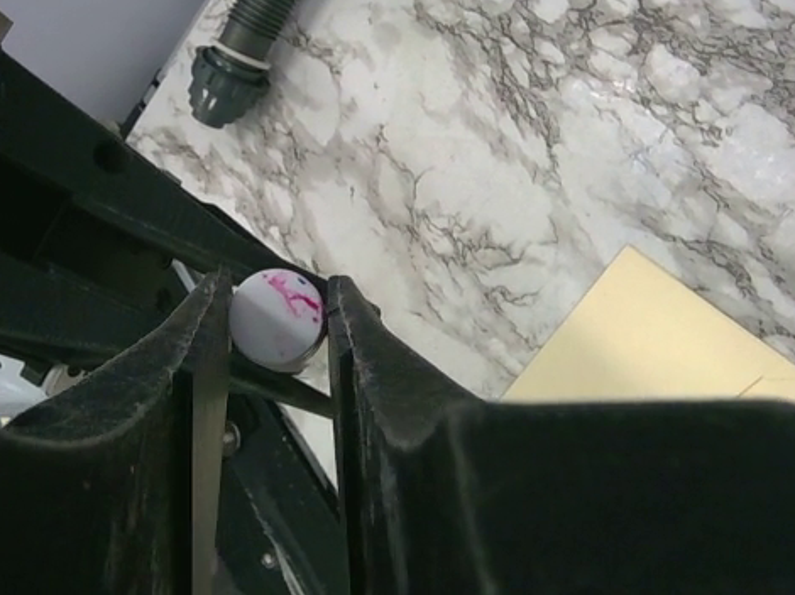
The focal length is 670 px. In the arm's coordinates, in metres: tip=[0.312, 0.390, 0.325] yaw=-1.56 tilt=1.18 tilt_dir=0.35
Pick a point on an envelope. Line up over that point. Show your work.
Envelope: at (641, 338)
Spot straight below the gripper: (631, 309)
Offset right in the image ≈ 0.004 m
Offset up in the image ≈ -0.017 m
Image right, in the arm's axes = (cos(yaw), sin(yaw)) = (cos(-1.56), sin(-1.56)) = (0.011, -1.000)
Image up, in the arm's axes = (-sin(yaw), cos(yaw)) = (1.000, 0.011)
Move = offset right * image right + offset up * image up = 0.004 * (0.011, -1.000) + (-0.017) * (1.000, 0.011) = (-0.017, -0.004) m
Target = tip + move = (0.312, 0.390) + (-0.017, -0.004) = (0.295, 0.386) m
Length of the move = sqrt((-0.017)^2 + (-0.004)^2) = 0.017 m
Lined up already (within 0.02 m)? 0.017 < 0.02, so yes
